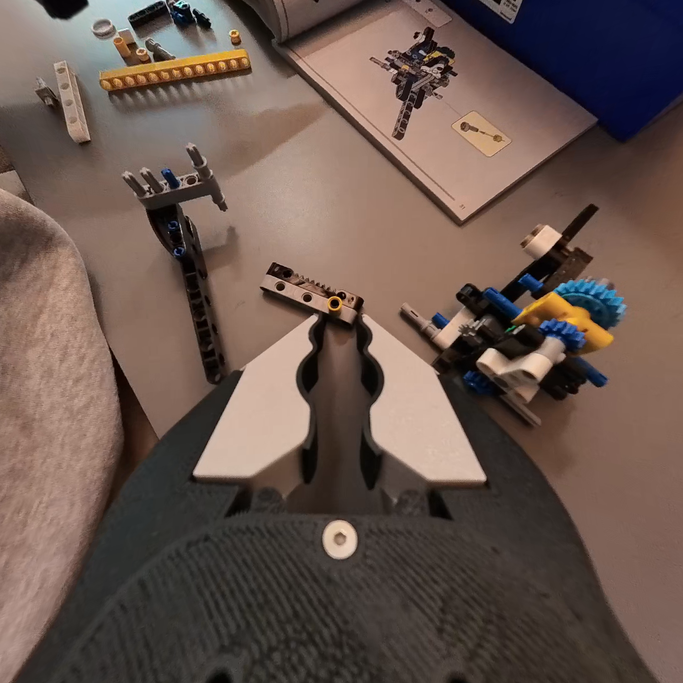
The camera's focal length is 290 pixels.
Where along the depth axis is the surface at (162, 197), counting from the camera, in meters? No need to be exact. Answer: 0.14 meters
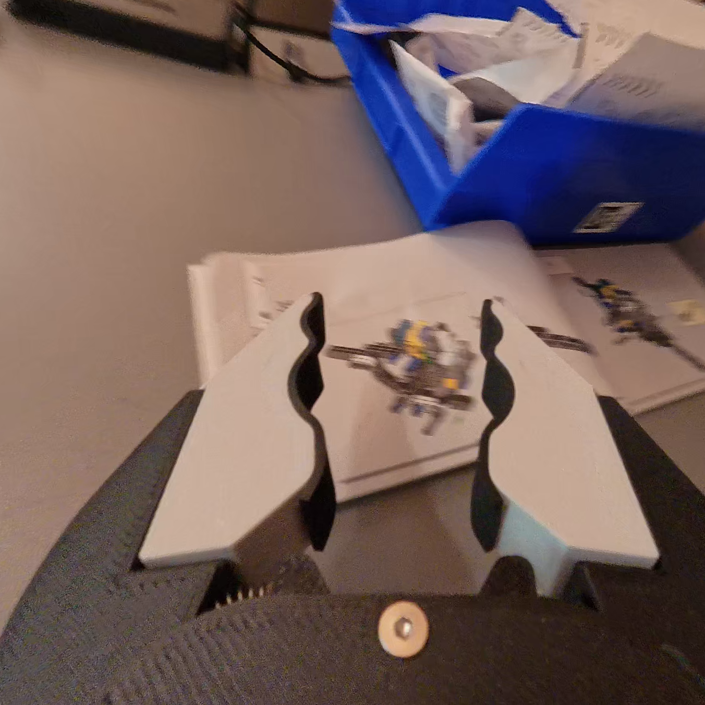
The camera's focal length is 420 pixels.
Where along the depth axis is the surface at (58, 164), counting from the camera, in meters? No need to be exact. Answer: 0.23 meters
